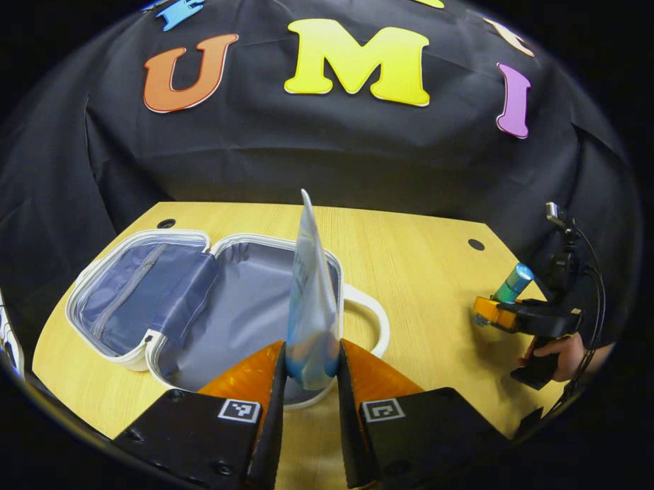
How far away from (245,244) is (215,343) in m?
0.20

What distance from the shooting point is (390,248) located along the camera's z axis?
1.664 feet

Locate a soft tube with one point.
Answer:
[310,302]

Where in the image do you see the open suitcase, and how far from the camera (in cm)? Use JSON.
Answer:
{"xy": [204, 309], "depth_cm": 28.0}

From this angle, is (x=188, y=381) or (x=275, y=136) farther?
(x=275, y=136)

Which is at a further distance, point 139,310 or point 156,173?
point 156,173

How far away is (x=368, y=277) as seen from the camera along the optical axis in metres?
0.42

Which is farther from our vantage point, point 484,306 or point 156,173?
point 156,173

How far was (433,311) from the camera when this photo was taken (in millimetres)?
357

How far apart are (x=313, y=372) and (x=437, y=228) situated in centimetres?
61.0

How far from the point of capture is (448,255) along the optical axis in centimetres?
50.1

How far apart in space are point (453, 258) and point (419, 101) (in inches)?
17.58

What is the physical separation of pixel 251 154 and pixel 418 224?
1.648ft

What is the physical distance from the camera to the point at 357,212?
0.63 meters

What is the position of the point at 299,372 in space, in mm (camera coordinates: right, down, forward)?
(-15, 81, 108)

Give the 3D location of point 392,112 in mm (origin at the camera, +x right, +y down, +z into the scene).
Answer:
(162, -361, 444)

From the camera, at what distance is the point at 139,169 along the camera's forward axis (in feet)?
1.63

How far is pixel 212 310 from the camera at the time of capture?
291 mm

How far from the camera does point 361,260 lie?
1.517 feet
